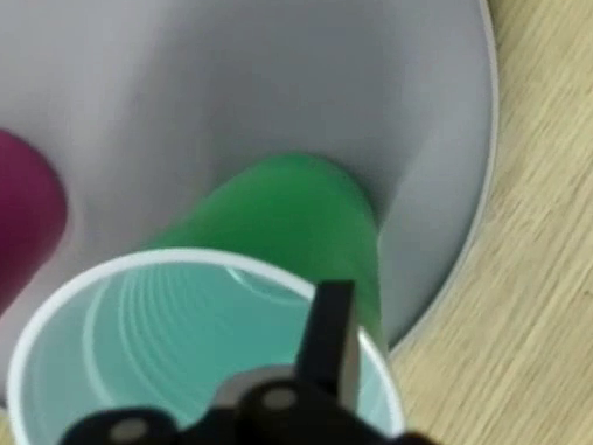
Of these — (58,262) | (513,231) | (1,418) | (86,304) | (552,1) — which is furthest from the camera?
(1,418)

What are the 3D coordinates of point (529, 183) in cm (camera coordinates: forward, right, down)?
(29.5, 8.2, -1.4)

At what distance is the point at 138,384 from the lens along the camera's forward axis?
0.258 m

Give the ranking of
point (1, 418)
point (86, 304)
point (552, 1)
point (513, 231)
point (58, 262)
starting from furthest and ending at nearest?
point (1, 418) → point (58, 262) → point (513, 231) → point (552, 1) → point (86, 304)

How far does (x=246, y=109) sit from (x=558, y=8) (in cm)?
11.1

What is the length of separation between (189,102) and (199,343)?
0.275ft

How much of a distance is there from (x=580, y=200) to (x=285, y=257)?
135 millimetres

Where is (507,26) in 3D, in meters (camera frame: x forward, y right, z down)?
(0.278, 0.070, -0.065)

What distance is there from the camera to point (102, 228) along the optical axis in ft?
1.086

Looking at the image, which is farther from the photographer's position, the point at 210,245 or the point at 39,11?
the point at 39,11

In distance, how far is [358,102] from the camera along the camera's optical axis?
0.963 ft

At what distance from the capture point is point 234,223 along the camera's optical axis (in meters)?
0.223

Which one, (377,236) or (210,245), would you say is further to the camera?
(377,236)

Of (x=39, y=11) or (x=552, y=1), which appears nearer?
(x=552, y=1)

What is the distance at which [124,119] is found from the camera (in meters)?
0.314

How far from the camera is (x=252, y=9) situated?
11.45 inches

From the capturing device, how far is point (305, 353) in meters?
0.131

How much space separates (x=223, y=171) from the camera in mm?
313

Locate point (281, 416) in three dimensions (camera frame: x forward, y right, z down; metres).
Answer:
(0.114, -0.002, 0.025)

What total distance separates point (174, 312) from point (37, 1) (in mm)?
116

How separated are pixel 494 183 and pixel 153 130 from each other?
4.80 inches

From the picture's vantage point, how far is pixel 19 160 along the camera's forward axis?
0.314m

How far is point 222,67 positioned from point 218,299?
8.0cm
